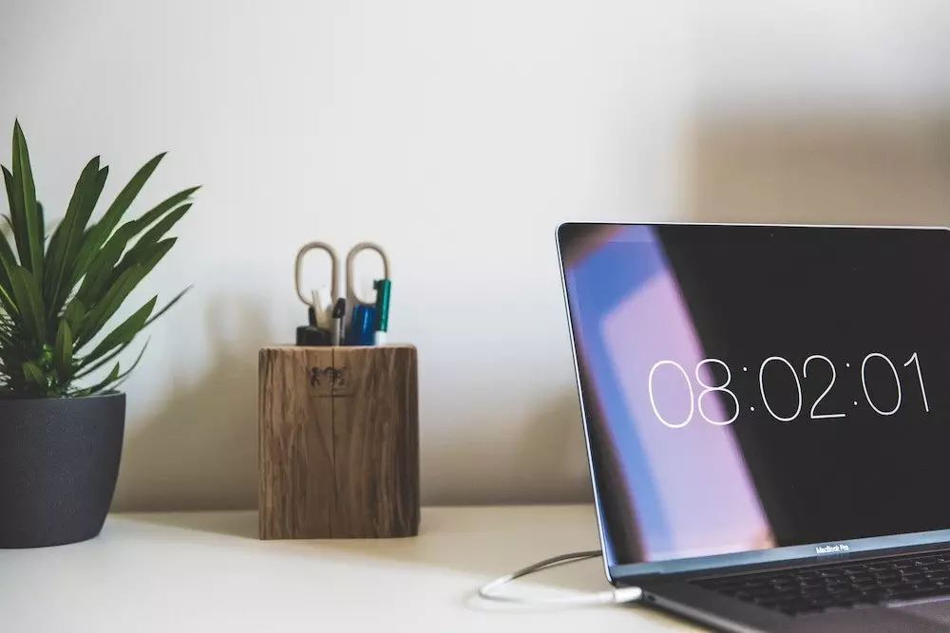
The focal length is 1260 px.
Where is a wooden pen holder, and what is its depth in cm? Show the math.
Pixel: (338, 443)
Opposite edges: (336, 536), (340, 346)
Size in the image = √((340 − 336)² + (536 − 346)²) = 190 px
Real size ≈ 12.1 cm
Distance = focal length × real size ÷ size in the image = 1260 × 12.1 ÷ 190 = 80.2 cm
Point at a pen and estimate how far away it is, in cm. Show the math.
Pixel: (382, 310)
Opposite edges: (380, 344), (383, 279)
Size in the image = √((383 − 380)² + (344 − 279)²) = 65 px
Real size ≈ 4.4 cm
Distance = focal length × real size ÷ size in the image = 1260 × 4.4 ÷ 65 = 85.3 cm
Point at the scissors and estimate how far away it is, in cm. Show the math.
Pixel: (332, 295)
Opposite edges: (316, 320), (361, 242)
Size in the image = √((361 − 316)² + (320 − 242)²) = 90 px
Real size ≈ 6.1 cm
Distance = focal length × real size ÷ size in the image = 1260 × 6.1 ÷ 90 = 85.4 cm
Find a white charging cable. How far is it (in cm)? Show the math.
Pixel: (563, 601)
Opposite edges: (480, 587), (641, 589)
Size in the image = √((641 − 480)² + (589 − 587)²) = 161 px
Real size ≈ 8.5 cm
Distance = focal length × real size ÷ size in the image = 1260 × 8.5 ÷ 161 = 66.5 cm
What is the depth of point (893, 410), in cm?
76.2
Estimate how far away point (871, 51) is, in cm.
96.5
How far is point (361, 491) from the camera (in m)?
0.799
